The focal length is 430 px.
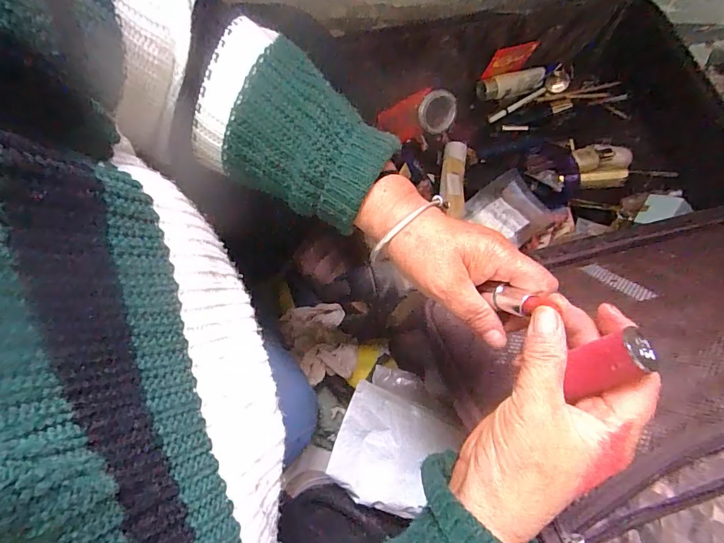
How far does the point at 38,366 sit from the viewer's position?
158 mm

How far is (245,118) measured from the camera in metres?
0.285

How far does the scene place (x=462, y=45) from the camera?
2.183 feet

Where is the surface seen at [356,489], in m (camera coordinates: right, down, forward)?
(-0.006, 0.260, 0.516)

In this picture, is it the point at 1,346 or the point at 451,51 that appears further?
the point at 451,51

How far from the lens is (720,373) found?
33.2cm

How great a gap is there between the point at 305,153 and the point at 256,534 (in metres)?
0.224

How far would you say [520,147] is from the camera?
71.2cm

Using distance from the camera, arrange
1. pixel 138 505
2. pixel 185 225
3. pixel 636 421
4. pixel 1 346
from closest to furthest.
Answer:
pixel 1 346 → pixel 138 505 → pixel 636 421 → pixel 185 225

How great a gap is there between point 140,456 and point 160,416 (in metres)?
0.021

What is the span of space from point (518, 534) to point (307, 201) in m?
0.228

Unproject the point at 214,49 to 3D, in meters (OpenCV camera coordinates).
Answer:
(-0.095, -0.143, 0.278)

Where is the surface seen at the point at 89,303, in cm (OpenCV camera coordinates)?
(-11.5, 1.3, 18.2)

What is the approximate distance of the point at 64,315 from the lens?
172mm

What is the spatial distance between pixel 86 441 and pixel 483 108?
0.753 m

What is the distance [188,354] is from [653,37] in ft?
2.628

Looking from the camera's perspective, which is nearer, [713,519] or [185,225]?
[185,225]

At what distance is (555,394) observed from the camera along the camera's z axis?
0.701 ft

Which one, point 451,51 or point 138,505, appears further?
point 451,51

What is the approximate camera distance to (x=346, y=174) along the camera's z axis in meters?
0.283

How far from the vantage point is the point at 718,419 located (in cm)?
31.5

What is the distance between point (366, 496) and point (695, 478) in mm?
334

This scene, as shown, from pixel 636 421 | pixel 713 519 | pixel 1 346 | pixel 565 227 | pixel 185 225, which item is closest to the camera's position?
pixel 1 346
